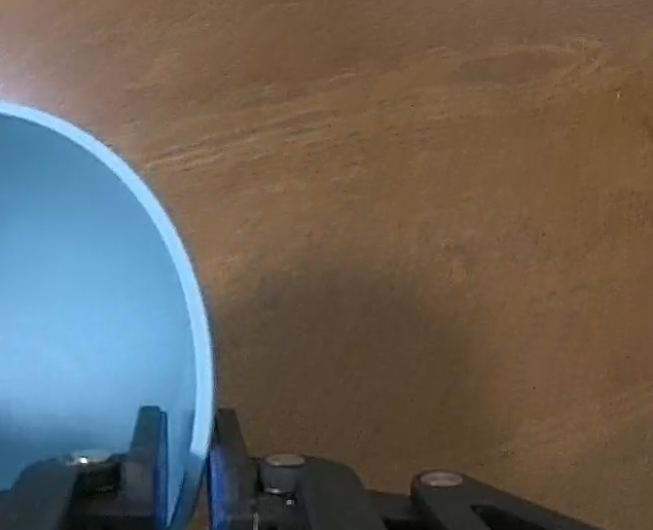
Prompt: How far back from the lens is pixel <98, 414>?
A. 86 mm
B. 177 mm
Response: B

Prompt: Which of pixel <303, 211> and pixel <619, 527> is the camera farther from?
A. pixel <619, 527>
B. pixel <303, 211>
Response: B

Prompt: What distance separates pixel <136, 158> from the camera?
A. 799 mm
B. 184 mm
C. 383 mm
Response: C

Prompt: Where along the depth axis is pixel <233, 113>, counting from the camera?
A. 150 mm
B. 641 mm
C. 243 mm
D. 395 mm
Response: D

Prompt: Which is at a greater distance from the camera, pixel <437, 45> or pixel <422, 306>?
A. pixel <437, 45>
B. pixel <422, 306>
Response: A

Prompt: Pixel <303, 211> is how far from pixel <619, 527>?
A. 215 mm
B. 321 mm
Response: A

